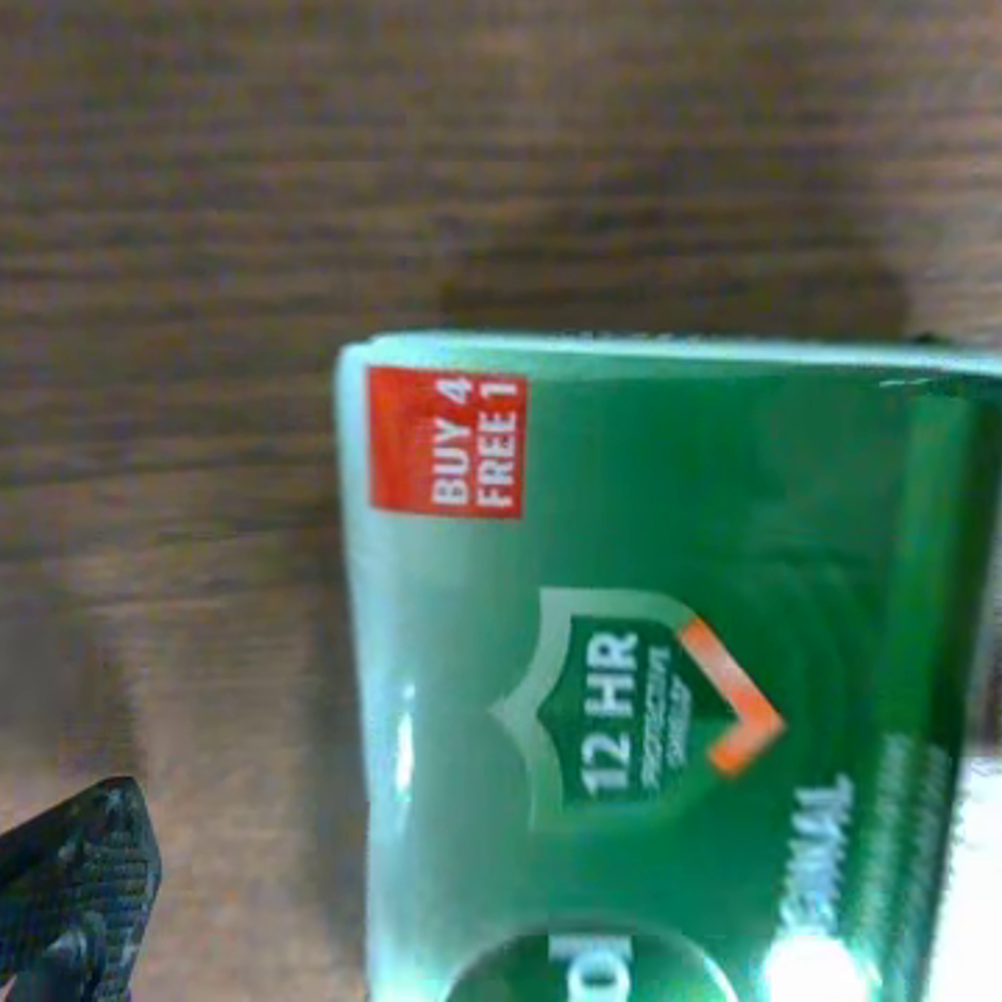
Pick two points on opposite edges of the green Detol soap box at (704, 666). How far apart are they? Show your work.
Actual size ≈ 5.1 cm
Opposite edges: (360, 666), (972, 666)
Size in the image = 972 - 360 = 612 px
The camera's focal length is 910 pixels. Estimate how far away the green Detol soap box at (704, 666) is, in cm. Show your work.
Depth = focal length * actual size / size in the image = 910 * 5.1 / 612 = 7.6 cm
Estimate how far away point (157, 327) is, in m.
0.095
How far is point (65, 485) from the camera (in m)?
0.099
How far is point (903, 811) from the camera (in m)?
0.077
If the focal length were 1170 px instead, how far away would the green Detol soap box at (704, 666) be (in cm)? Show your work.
Depth = focal length * actual size / size in the image = 1170 * 5.1 / 612 = 9.8 cm
